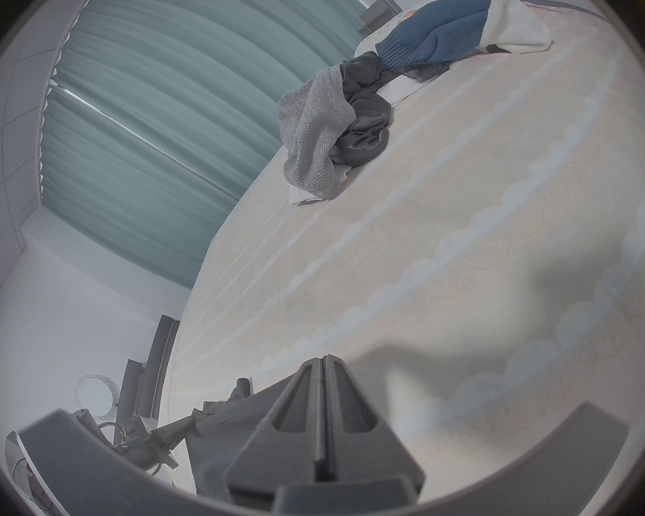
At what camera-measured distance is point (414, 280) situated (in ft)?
0.379

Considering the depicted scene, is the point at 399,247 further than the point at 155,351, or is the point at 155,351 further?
the point at 155,351

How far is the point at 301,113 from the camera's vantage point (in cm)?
22.5

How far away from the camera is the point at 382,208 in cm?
16.7

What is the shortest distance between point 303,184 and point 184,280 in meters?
2.594

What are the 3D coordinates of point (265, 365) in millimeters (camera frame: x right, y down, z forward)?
(-62, 116, 184)

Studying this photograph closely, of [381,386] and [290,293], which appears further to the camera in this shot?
[290,293]

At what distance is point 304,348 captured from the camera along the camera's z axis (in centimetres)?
15.7

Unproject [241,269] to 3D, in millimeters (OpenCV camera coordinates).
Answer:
(-180, 24, 399)

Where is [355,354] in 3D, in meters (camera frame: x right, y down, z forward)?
(0.023, 0.066, 0.121)

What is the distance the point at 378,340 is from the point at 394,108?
0.332m

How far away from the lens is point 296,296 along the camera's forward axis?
0.660 ft

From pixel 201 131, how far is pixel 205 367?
4.868ft

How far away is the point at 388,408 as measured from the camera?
0.288 ft

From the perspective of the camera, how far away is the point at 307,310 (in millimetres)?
177

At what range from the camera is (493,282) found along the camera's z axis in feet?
0.261

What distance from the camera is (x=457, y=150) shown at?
130 mm

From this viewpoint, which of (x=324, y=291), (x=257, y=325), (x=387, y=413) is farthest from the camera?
(x=257, y=325)

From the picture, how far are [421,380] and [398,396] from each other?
0.65 inches

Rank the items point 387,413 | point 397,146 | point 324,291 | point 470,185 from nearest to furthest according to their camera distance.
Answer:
point 387,413 < point 470,185 < point 324,291 < point 397,146

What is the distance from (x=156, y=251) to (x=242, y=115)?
5.608ft

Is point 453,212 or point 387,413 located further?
point 453,212

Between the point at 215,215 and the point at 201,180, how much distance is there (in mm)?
343
